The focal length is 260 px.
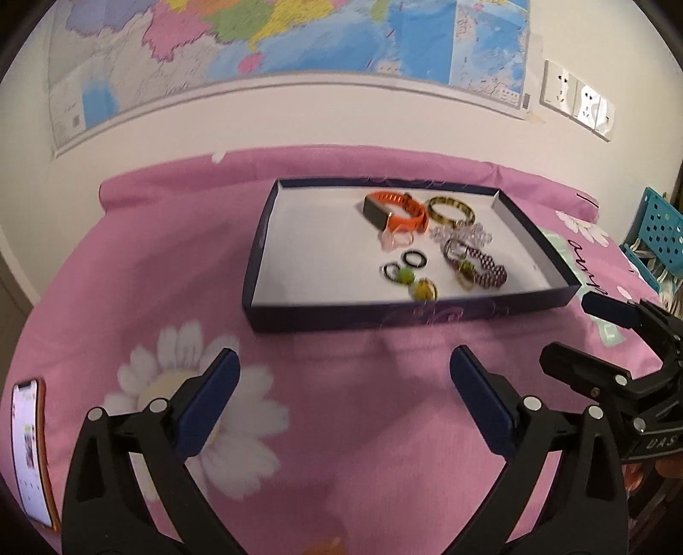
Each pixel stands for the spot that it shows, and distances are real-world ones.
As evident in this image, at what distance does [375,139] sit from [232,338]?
32.2 centimetres

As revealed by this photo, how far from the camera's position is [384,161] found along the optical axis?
1.130ft

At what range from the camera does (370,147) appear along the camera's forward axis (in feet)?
1.131

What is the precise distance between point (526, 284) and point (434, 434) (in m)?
0.179

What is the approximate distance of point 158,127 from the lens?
0.287m

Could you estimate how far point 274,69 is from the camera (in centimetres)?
26.0

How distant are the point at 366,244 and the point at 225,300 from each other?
0.134 meters

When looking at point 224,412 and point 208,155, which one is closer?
point 224,412

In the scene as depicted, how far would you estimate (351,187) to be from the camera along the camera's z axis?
0.965 ft

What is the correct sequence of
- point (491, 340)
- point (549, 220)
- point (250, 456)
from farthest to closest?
point (549, 220), point (491, 340), point (250, 456)

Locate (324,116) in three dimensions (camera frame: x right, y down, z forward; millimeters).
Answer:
(-27, -221, 316)

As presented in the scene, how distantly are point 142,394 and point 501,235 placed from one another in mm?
382

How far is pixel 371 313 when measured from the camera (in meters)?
0.164

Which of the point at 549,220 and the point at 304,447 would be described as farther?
the point at 549,220

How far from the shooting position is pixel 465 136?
13.18 inches

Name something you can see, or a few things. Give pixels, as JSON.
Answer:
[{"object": "phone", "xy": [30, 453]}]

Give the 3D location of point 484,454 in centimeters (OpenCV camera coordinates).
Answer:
(8.4, 10.7, 11.4)

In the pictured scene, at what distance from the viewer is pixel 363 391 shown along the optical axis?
148 mm
